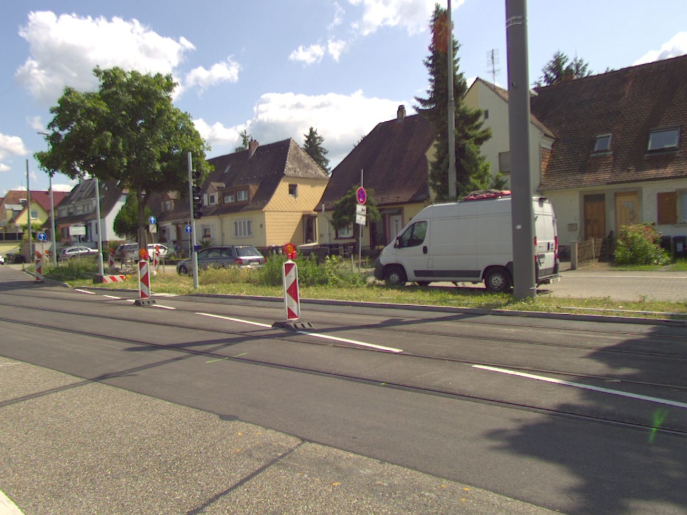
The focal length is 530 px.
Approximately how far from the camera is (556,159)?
27.9 meters

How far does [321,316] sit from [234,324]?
6.68 ft

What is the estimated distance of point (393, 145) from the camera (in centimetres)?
3586

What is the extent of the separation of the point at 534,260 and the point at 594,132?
64.2 feet

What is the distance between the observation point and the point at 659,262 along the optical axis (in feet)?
69.4

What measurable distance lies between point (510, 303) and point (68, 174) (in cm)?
2229

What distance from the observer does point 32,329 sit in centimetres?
1101

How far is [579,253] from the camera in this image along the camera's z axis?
2075 cm

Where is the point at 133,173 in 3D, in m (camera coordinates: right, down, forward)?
(-10.22, -3.95, 24.57)

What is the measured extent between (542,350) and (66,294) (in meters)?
18.4

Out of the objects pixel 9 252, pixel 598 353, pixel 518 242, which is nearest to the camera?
pixel 598 353

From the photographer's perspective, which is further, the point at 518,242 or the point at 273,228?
the point at 273,228

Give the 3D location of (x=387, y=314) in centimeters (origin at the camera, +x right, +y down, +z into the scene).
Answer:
(92, 122, 1165)

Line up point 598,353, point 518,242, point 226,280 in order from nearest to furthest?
point 598,353
point 518,242
point 226,280

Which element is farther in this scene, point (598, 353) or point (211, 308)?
point (211, 308)

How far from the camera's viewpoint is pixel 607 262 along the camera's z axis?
2400 cm

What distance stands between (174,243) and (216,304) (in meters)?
35.9

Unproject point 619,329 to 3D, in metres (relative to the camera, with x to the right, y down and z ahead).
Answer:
(4.44, 1.14, 9.11)

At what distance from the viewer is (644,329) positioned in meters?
9.03

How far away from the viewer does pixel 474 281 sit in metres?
14.4

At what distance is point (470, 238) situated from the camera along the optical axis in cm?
1443

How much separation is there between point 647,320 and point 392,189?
24.6 m

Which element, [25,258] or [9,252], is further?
[9,252]
